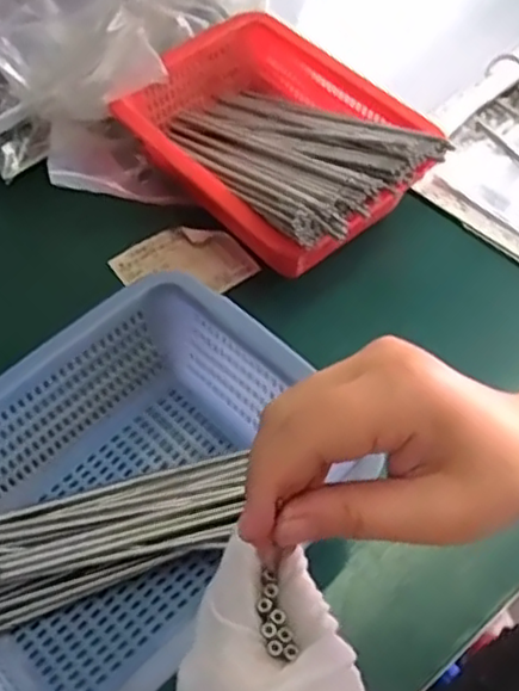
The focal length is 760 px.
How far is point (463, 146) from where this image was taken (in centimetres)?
76.1

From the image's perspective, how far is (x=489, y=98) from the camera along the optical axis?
0.750 metres

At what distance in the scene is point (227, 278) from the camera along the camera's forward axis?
0.675m

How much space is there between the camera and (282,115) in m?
0.708

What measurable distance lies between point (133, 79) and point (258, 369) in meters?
0.294

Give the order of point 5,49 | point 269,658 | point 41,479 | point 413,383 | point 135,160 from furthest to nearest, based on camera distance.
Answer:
point 135,160 > point 5,49 > point 41,479 > point 269,658 > point 413,383

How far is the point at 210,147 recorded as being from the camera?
0.686 m

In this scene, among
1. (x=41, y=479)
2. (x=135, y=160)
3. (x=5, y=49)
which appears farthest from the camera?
(x=135, y=160)

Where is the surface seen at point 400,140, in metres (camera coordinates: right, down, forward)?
(0.112, -0.164, 0.630)

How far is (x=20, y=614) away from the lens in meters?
0.499

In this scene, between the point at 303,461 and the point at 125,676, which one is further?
the point at 125,676

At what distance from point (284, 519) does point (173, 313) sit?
0.341 m

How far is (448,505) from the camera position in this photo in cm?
25.1

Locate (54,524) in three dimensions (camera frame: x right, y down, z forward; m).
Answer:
(-0.143, 0.125, 0.513)

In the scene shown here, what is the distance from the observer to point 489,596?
1.687ft

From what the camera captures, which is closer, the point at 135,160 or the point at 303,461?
the point at 303,461

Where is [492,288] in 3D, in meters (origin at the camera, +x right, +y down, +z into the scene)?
(0.201, -0.049, 0.682)

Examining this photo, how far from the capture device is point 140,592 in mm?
523

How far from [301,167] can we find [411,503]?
1.420 ft

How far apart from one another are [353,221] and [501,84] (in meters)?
0.265

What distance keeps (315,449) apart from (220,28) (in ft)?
1.948

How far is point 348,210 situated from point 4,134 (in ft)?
1.118

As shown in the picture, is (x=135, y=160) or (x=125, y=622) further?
(x=135, y=160)
